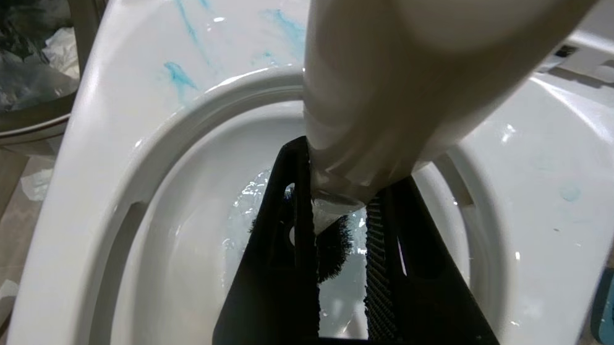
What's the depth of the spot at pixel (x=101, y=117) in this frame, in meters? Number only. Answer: 0.276
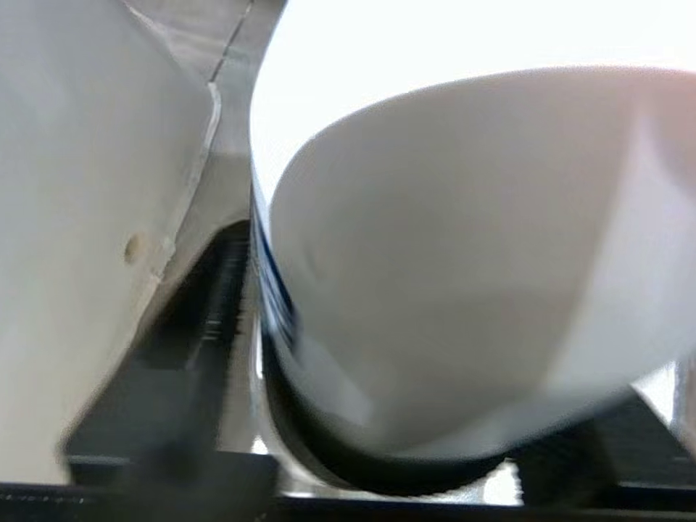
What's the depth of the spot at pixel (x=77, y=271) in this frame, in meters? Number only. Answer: 0.204
